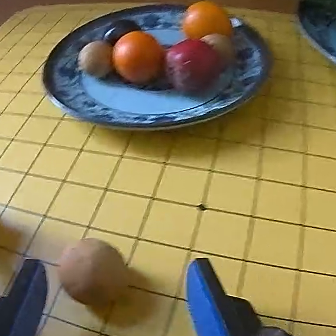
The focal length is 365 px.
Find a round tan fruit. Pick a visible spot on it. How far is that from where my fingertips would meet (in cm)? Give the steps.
Where the fingertips would meet: at (121, 274), depth ~ 12.9 cm
Round tan fruit: at (92, 270), depth ~ 12.5 cm
Ahead = object depth - fingertip depth = 12.5 - 12.9 = -0.4 cm
Right of the fingertips ~ -1.0 cm
Down from the fingertips ~ -0.2 cm
Distance = sqrt(ahead**2 + right**2 + down**2) = sqrt((-0.4)**2 + (-1.0)**2 + (-0.2)**2) = 1.1 cm
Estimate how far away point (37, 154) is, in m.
0.201
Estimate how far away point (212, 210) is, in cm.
15.9
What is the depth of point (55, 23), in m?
0.314
